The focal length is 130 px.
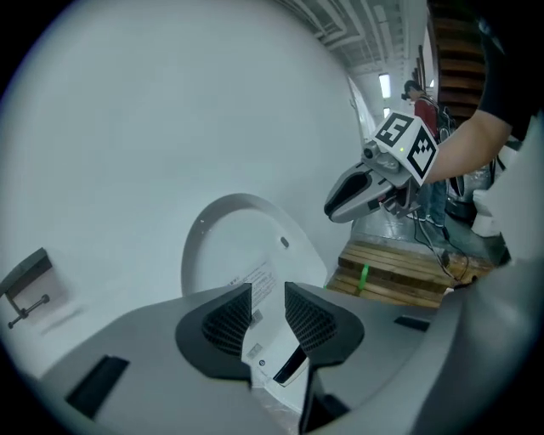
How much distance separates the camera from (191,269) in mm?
213

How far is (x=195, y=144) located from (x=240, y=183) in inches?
6.48

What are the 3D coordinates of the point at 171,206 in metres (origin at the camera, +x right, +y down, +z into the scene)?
(-0.237, -0.027, 0.260)

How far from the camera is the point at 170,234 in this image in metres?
0.263

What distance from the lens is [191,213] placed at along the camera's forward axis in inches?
11.60

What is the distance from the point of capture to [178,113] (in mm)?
230

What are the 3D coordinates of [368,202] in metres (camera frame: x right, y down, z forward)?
(0.133, -0.021, 0.151)

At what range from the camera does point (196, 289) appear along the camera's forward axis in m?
0.215

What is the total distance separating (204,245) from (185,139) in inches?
10.50

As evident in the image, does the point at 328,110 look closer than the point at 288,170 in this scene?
No

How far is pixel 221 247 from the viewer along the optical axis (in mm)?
269

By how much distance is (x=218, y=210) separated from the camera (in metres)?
0.264

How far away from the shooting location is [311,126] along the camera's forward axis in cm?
60.3

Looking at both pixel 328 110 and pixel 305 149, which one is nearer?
pixel 305 149

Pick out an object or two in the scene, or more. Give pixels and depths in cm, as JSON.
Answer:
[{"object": "lid", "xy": [230, 247], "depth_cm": 28.5}]

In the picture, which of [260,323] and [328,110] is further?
[328,110]

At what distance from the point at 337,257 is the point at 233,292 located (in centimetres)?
127.9

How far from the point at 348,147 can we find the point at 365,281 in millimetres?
1287
